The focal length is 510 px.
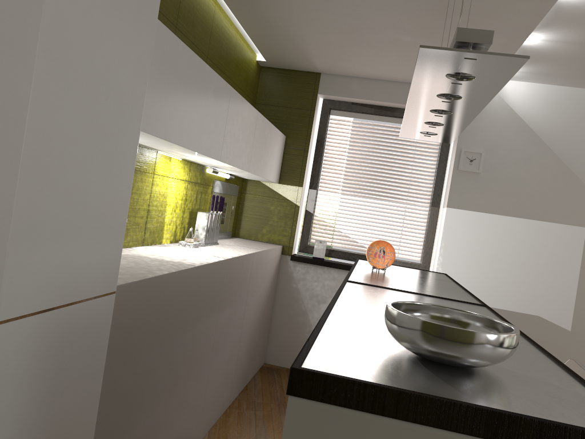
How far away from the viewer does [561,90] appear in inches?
161

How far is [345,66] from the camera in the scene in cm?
422

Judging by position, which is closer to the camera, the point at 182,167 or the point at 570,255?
the point at 182,167

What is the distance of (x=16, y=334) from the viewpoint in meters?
1.23

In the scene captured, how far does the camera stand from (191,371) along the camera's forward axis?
2599 millimetres

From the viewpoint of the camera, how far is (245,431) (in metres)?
3.18

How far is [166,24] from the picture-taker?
271 cm

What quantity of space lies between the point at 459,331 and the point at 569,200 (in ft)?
11.7

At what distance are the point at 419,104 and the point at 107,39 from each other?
1.41 meters

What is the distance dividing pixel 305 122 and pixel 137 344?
3047 mm

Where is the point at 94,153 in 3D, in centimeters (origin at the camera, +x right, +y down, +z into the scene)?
(-56, -19, 143)

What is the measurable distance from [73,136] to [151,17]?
1.75 feet

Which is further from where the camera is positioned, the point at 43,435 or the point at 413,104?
the point at 413,104

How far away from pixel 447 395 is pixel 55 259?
101 centimetres

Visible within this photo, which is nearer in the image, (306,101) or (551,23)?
(551,23)

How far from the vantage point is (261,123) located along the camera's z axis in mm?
3664

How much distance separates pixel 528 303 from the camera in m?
4.13

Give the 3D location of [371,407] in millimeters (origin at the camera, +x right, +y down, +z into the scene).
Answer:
(144, 345, 931)

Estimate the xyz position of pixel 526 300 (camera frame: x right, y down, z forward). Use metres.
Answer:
(1.91, 0.66, 4.14)

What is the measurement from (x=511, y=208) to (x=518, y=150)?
481mm

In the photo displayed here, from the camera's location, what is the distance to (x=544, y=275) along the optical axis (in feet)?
13.5

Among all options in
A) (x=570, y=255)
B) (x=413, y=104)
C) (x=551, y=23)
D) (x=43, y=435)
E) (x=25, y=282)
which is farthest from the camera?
(x=570, y=255)

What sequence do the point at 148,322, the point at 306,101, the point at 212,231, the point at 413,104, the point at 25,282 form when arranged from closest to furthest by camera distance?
the point at 25,282 → the point at 148,322 → the point at 413,104 → the point at 212,231 → the point at 306,101
